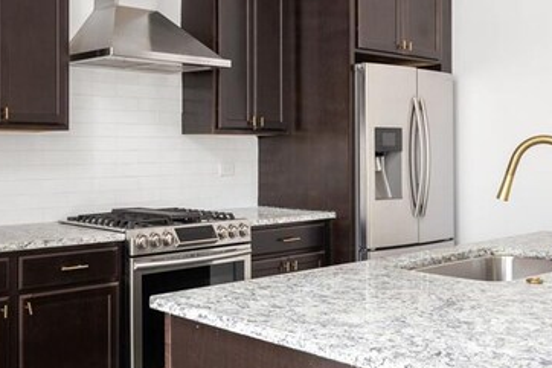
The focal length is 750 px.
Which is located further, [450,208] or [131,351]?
[450,208]

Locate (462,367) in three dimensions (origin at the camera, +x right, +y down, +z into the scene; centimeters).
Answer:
(35, 34, 145)

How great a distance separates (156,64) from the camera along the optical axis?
13.6 feet

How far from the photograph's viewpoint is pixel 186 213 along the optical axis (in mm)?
4171

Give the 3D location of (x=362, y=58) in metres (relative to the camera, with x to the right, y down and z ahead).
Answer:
(0.54, -0.79, 4.84)

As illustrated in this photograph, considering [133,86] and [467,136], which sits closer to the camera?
[133,86]

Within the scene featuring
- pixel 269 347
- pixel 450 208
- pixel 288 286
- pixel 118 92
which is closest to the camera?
pixel 269 347

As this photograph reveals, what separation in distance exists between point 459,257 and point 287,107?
2.23m

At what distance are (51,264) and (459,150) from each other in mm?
3130

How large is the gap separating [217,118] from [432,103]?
1462 millimetres

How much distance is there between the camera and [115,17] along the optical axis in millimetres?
3881

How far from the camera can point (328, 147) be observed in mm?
4741

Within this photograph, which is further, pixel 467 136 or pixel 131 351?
pixel 467 136

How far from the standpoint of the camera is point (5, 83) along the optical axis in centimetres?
344

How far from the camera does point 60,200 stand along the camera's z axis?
4.09 m

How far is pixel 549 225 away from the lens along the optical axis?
4.92 meters

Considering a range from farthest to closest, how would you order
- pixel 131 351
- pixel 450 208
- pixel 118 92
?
pixel 450 208 → pixel 118 92 → pixel 131 351

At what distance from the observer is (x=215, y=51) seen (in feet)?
14.8

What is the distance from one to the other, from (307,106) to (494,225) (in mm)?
1508

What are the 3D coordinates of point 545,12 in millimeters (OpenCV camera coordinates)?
(1680, -1075, 4931)

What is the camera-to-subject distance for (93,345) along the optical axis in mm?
3494

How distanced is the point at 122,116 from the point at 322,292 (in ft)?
8.47

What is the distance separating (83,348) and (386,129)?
2290mm
